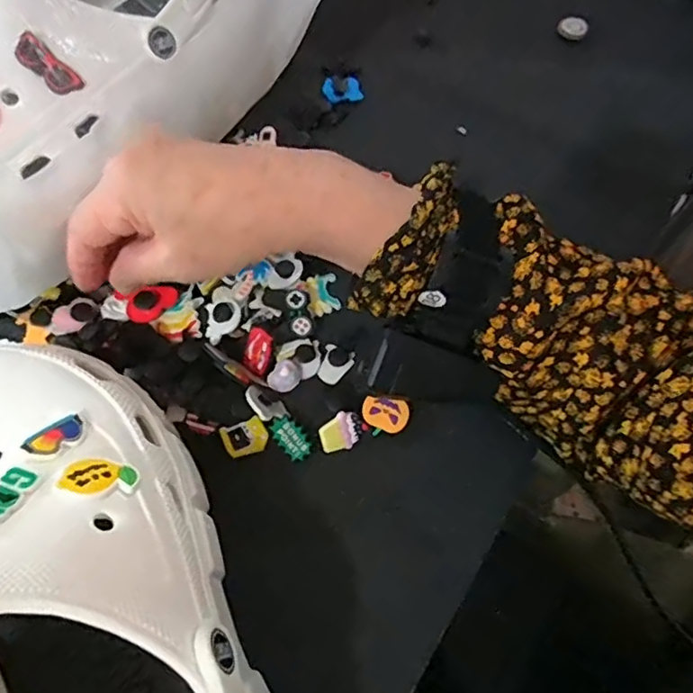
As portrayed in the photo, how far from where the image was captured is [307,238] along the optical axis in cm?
25.5

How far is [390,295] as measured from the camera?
26.4 cm

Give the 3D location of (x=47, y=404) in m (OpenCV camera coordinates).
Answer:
(-0.124, 0.024, 0.238)

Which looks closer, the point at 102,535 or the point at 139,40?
the point at 102,535

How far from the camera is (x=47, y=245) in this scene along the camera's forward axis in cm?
30.1

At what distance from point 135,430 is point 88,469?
0.099 ft

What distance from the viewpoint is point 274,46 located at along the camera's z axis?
14.47 inches

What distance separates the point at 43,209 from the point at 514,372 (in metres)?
0.25

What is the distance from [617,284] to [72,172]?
10.92 inches

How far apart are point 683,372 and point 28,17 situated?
0.36 metres

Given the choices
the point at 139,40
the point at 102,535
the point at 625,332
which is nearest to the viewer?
the point at 102,535

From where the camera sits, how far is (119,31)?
0.30 metres

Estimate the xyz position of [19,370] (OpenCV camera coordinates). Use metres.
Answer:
(-0.139, 0.010, 0.245)

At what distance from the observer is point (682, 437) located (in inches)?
9.86

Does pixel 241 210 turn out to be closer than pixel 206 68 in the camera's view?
Yes

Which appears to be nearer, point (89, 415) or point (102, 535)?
point (102, 535)

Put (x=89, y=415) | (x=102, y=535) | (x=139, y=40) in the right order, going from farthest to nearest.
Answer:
1. (x=139, y=40)
2. (x=89, y=415)
3. (x=102, y=535)

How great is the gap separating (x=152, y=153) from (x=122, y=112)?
8.6cm

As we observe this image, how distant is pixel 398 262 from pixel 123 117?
0.570 feet

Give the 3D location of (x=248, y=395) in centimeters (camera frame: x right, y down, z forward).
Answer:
(-5.2, 2.6, 30.8)

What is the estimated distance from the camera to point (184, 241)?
0.818 feet

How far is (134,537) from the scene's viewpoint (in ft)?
0.69

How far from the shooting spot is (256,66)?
369mm
